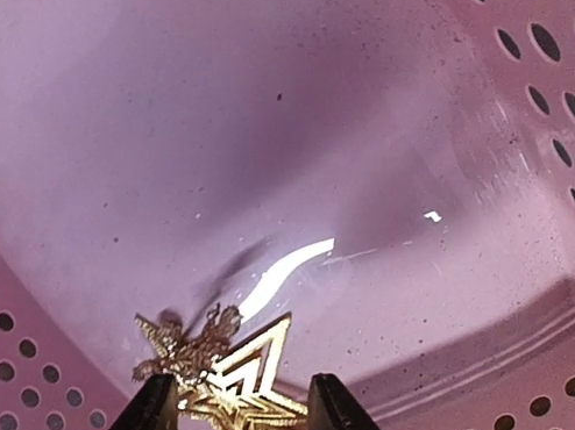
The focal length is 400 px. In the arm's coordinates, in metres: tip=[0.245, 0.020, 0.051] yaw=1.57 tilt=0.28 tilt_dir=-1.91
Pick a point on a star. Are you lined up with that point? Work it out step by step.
Star: pixel (232, 393)
Going straight down, the gripper lands at: (273, 309)
Gap right in the image: about -0.015 m
Gap up in the image: about -0.043 m
Image right, in the arm's axes = (cos(yaw), sin(yaw)) = (cos(1.57), sin(1.57)) = (0.001, 1.000)
Image up, in the arm's axes = (-sin(yaw), cos(yaw)) = (-1.000, 0.001)
Move = gap right * image right + gap up * image up = -0.015 * (0.001, 1.000) + (-0.043) * (-1.000, 0.001) = (0.043, -0.015) m
Target = tip + move = (0.245, 0.020) + (0.043, -0.015) = (0.288, 0.005) m
Distance to move = sqrt(0.043^2 + (-0.015)^2) = 0.046 m
Lined up (within 0.02 m)? 0.046 >= 0.02, so no
